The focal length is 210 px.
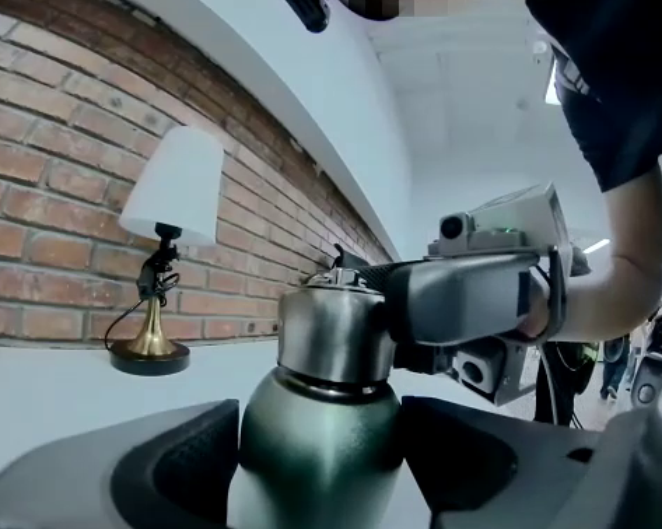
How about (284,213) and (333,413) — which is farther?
(284,213)

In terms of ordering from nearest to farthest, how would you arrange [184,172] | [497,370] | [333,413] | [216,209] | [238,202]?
[333,413] → [497,370] → [184,172] → [216,209] → [238,202]

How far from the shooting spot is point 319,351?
0.242 feet

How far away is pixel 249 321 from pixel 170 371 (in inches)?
12.84

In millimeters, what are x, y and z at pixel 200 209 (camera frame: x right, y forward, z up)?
(-190, 286, 87)

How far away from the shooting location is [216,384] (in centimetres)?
24.9

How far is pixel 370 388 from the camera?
2.97 inches

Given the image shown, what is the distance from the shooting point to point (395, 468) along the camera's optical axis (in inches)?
2.58

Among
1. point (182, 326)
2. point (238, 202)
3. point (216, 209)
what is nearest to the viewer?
point (216, 209)

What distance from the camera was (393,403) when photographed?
77 millimetres

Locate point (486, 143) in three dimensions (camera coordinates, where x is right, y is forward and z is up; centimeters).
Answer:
(196.1, 226.6, 161.7)

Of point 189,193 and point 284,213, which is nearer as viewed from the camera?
point 189,193

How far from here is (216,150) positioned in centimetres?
31.6

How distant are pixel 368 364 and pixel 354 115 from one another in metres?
1.08

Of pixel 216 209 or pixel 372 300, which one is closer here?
pixel 372 300

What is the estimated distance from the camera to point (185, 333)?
0.39 metres

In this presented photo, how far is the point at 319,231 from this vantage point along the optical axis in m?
0.90

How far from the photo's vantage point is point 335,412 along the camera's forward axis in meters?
0.07

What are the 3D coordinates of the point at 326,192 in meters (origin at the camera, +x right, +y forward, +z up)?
(-0.018, 0.947, 0.324)

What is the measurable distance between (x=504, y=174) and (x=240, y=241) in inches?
121.67

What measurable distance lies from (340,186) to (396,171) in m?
1.01

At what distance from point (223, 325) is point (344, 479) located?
50.7 centimetres

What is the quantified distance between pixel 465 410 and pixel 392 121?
2063 millimetres
